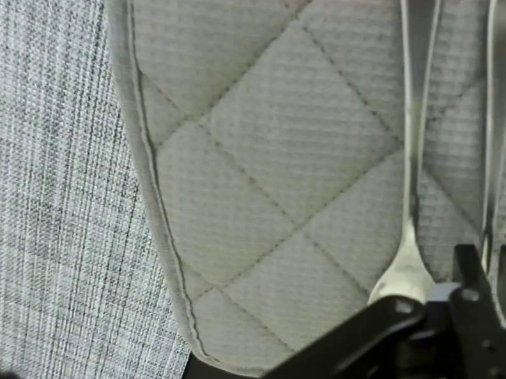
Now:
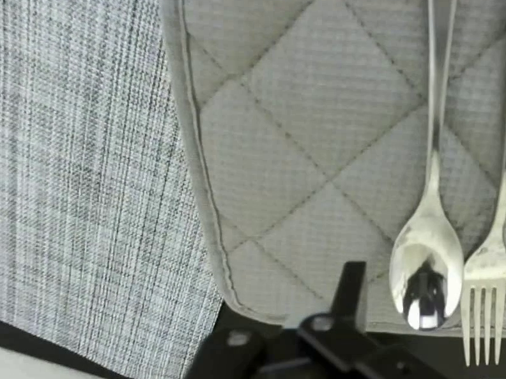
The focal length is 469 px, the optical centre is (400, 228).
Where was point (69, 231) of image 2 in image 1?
[27, 270]
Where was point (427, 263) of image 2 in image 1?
hidden
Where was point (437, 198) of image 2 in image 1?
[415, 248]
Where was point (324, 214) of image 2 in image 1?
[293, 264]
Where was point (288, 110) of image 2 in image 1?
[251, 153]
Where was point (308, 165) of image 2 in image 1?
[275, 212]
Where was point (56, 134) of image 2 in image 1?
[13, 168]
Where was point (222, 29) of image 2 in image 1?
[177, 66]
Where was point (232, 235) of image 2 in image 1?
[195, 283]
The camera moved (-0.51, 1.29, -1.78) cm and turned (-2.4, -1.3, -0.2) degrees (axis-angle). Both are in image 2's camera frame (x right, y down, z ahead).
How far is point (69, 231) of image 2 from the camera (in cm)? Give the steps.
Match in image 1: (27, 270)
Lens distortion: small
Corrected for the turn = (27, 270) rotated by (2.4, 1.3, 0.2) degrees = (45, 248)
Shift in x = 45 - 69 = -24 px
Pixels from centre = 45 - 400 = -355 px
Depth = (focal length × move right - pixels from centre × move ahead) / shift = (469 × (-0.51) - (-355) × (-1.78)) / (-24) = (-239.19 - 631.9) / (-24) = -871.09 / (-24) = 36.3 cm
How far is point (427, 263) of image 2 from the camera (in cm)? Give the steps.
Match in image 1: hidden, so can't triangulate
Estimated depth ≈ 19.5 cm
